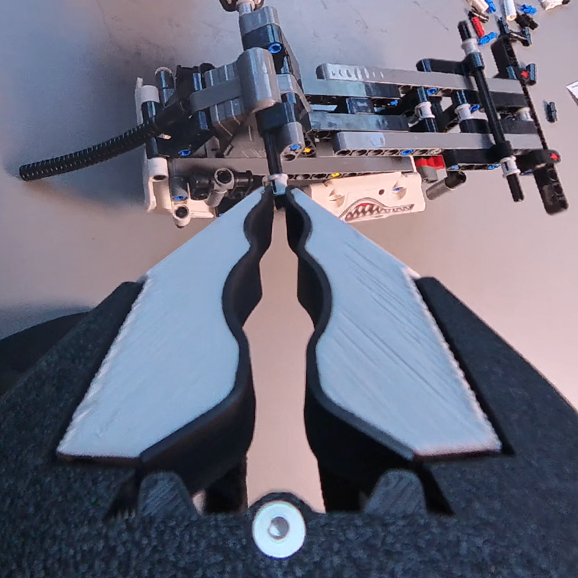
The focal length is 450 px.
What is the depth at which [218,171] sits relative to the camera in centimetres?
17.3

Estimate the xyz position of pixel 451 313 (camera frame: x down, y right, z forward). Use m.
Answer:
(0.004, 0.031, 0.089)

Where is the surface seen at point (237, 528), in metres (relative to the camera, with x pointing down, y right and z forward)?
(0.027, -0.006, 0.056)

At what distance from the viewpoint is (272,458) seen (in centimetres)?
21.8

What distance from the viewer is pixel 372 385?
76 mm

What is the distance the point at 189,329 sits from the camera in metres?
0.085

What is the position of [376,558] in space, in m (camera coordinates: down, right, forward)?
(0.029, 0.009, 0.053)

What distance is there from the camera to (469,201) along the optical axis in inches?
11.53

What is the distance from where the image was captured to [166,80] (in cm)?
18.0

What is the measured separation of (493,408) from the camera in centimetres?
7.3

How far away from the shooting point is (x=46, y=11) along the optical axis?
215 millimetres

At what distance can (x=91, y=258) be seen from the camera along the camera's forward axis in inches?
8.03
